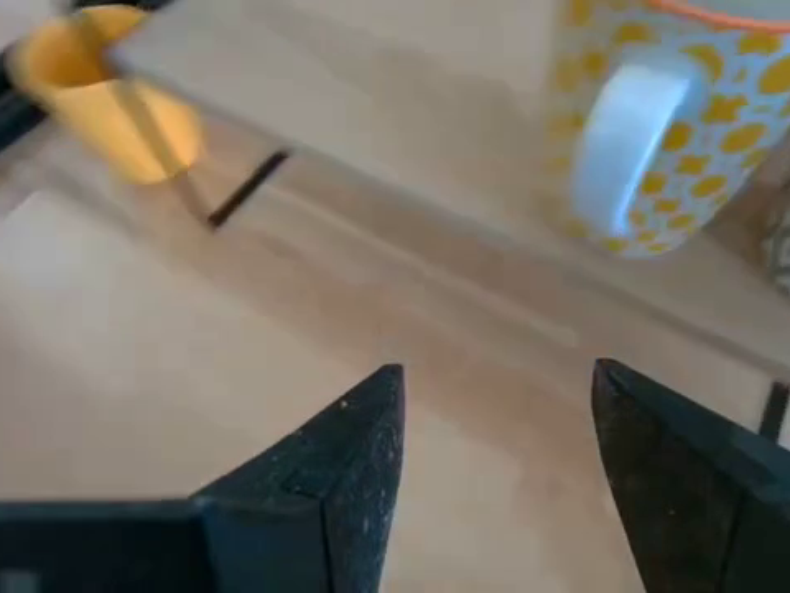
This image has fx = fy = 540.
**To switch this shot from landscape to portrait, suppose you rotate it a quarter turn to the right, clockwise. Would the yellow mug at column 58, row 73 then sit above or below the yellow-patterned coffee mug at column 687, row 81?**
Above

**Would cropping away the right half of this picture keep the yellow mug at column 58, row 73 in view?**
Yes

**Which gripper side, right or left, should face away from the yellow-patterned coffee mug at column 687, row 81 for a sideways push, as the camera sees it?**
Left

